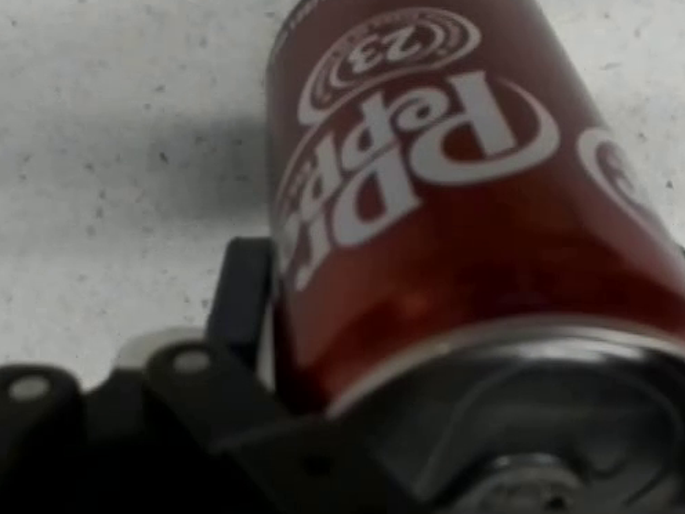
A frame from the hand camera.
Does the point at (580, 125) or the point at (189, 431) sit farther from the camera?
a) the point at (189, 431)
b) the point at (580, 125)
b
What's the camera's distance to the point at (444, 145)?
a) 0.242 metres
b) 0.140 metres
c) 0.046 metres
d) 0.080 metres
b
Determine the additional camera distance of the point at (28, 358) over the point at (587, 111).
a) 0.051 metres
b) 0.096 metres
b
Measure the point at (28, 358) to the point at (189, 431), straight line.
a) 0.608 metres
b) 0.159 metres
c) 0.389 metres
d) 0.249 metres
b
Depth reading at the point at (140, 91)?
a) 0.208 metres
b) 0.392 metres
a
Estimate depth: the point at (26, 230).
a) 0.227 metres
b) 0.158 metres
a
